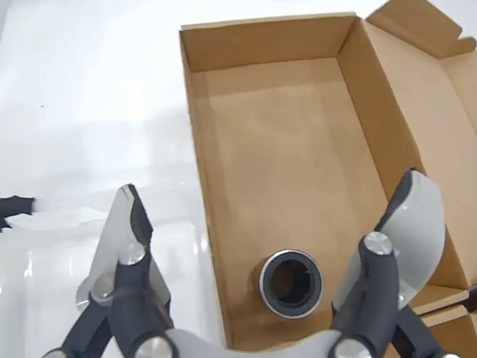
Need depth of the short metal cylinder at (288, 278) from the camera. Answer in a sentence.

The depth of the short metal cylinder at (288, 278) is 0.24 meters.

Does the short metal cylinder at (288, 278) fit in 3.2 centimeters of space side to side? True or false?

False

